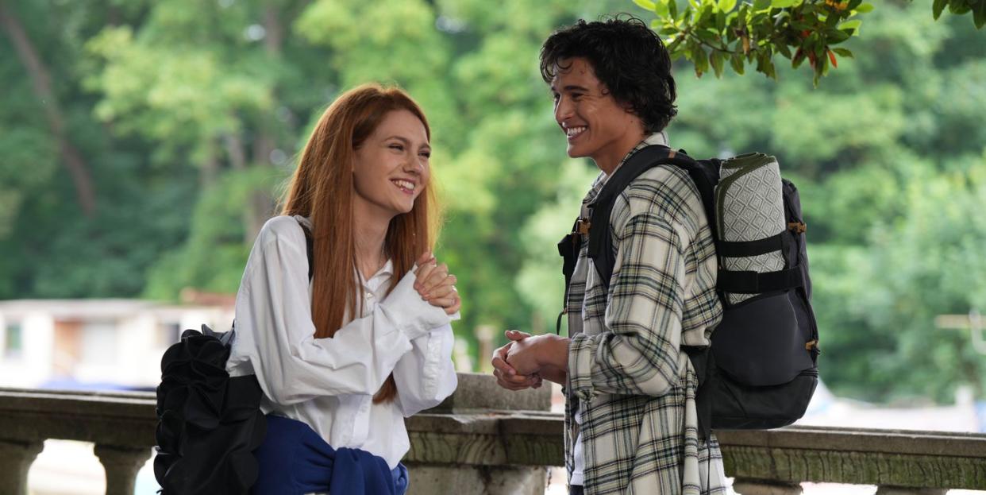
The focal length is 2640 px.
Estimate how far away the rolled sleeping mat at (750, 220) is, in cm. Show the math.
Endpoints: (749, 154), (757, 272)
Real span ≈ 18.2 cm
Span in pixels = √((757 - 749)² + (272 - 154)²) = 118 px
Depth = focal length · real span / span in pixels = 2640 · 18.2 / 118 = 407.2 cm
